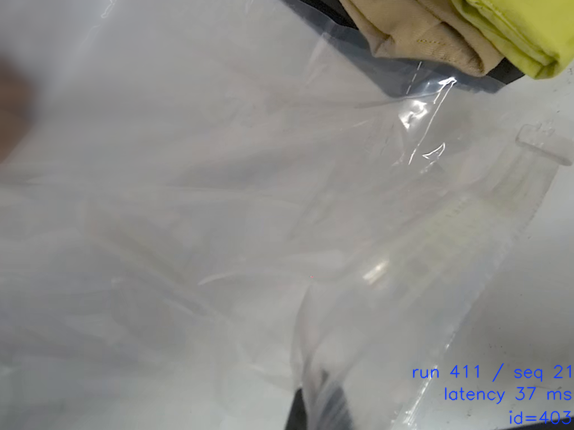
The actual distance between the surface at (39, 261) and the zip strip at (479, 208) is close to 329 mm.
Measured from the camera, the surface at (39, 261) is 299 mm away.
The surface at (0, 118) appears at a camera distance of 294 mm.
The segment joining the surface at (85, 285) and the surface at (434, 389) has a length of 253 mm.
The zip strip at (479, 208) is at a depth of 270 mm.
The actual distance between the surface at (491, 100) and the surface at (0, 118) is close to 378 mm.
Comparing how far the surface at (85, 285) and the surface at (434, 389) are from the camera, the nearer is the surface at (434, 389).
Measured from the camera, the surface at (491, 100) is 287 mm away.
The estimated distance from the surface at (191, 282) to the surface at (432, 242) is 176 mm.
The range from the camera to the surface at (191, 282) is 282 mm.
